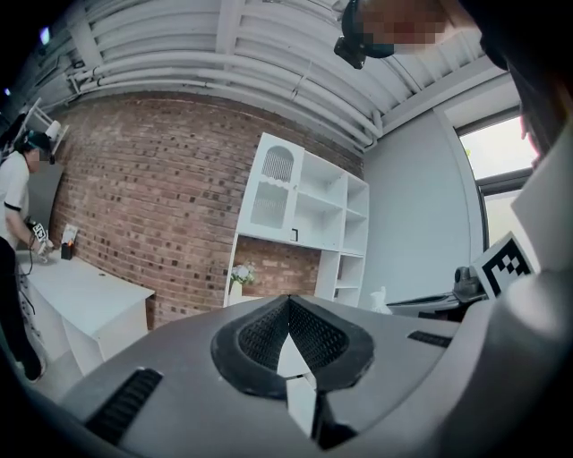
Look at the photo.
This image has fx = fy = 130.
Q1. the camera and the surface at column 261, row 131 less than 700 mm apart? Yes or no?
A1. no

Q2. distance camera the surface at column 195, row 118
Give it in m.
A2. Its depth is about 0.850 m.

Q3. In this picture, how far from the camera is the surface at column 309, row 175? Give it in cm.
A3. I'd estimate 112.5 cm.

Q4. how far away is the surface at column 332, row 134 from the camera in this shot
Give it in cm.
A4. 137.0 cm, roughly.

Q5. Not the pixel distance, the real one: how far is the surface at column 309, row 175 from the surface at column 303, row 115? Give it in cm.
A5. The distance is about 65.9 cm.

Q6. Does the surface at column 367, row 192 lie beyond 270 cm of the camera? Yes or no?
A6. no

